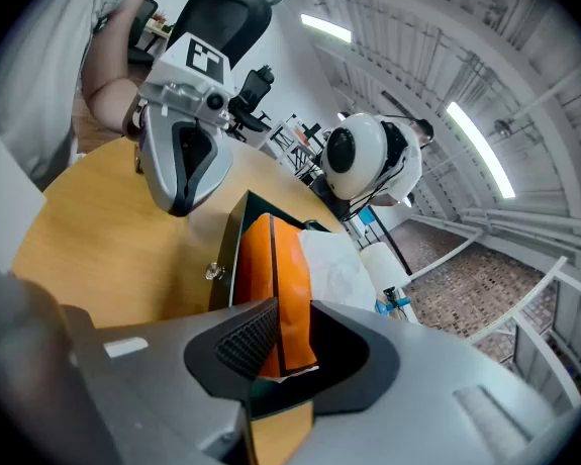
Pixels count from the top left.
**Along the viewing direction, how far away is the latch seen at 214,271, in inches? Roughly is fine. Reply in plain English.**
Looking through the camera, the latch seen at 214,271 is about 5 inches away.

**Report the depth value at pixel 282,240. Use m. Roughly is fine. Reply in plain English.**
In camera coordinates, pixel 282,240 has a depth of 0.14 meters.

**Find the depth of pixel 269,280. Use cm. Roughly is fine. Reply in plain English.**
Pixel 269,280 sits 11 centimeters from the camera.

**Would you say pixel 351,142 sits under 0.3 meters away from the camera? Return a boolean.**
False

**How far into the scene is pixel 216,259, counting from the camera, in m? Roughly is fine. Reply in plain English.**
Along the camera's viewing axis, pixel 216,259 is 0.16 meters out.

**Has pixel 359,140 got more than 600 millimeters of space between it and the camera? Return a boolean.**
False

